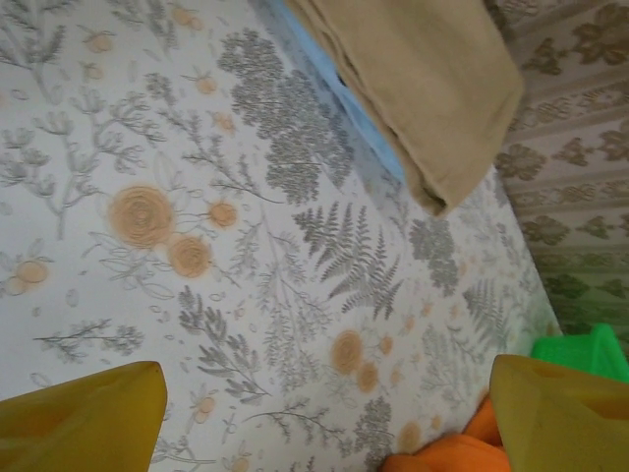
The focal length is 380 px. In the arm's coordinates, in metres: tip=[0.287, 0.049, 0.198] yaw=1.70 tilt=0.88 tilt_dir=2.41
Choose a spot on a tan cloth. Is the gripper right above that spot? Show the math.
Tan cloth: pixel (427, 64)
Spot straight below the gripper: (118, 313)
Offset right in the image ≈ 0.205 m
Offset up in the image ≈ 0.190 m
Image right, in the arm's axes = (cos(yaw), sin(yaw)) = (cos(1.70), sin(1.70)) = (-0.129, 0.992)
Image up, in the arm's axes = (-sin(yaw), cos(yaw)) = (-0.992, -0.129)
Move = offset right * image right + offset up * image up = 0.205 * (-0.129, 0.992) + 0.190 * (-0.992, -0.129) = (-0.215, 0.179) m
Goal = tip + move = (0.287, 0.049) + (-0.215, 0.179) = (0.072, 0.228) m
Length of the move = sqrt((-0.215)^2 + 0.179^2) = 0.280 m
Lined up (within 0.02 m)? 0.280 >= 0.02, so no
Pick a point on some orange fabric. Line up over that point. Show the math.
Orange fabric: pixel (473, 451)
Spot straight below the gripper: (118, 313)
Offset right in the image ≈ 0.353 m
Offset up in the image ≈ -0.183 m
Image right, in the arm's axes = (cos(yaw), sin(yaw)) = (cos(1.70), sin(1.70)) = (-0.129, 0.992)
Image up, in the arm's axes = (-sin(yaw), cos(yaw)) = (-0.992, -0.129)
Move = offset right * image right + offset up * image up = 0.353 * (-0.129, 0.992) + (-0.183) * (-0.992, -0.129) = (0.136, 0.374) m
Goal = tip + move = (0.287, 0.049) + (0.136, 0.374) = (0.423, 0.423) m
Length of the move = sqrt(0.136^2 + 0.374^2) = 0.398 m
Lined up before moving (within 0.02 m)? 0.398 >= 0.02, so no
